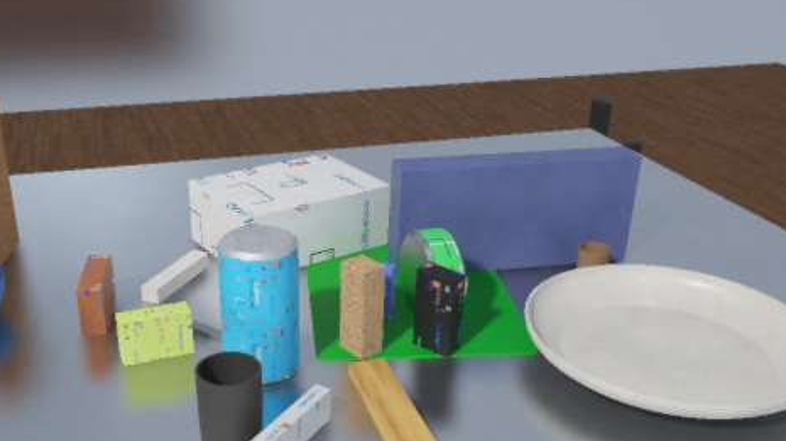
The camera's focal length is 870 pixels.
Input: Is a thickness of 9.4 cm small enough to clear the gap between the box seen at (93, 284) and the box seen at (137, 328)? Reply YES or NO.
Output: NO
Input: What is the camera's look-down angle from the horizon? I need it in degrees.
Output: 22
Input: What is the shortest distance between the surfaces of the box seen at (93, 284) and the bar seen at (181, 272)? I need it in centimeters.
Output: 2.7
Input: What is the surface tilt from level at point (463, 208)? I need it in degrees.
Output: 90
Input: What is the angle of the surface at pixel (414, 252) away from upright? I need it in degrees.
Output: 1
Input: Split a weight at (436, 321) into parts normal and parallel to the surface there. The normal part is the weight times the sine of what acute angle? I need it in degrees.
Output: 0
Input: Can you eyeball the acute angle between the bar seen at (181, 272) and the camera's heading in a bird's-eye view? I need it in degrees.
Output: 19
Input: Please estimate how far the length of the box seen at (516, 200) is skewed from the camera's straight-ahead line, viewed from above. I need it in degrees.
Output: 74
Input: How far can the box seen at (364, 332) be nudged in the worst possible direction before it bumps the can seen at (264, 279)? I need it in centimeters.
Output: 4.2
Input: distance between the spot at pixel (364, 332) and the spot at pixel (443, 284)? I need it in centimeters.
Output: 8.0
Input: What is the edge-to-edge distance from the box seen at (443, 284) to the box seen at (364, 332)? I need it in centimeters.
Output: 3.2
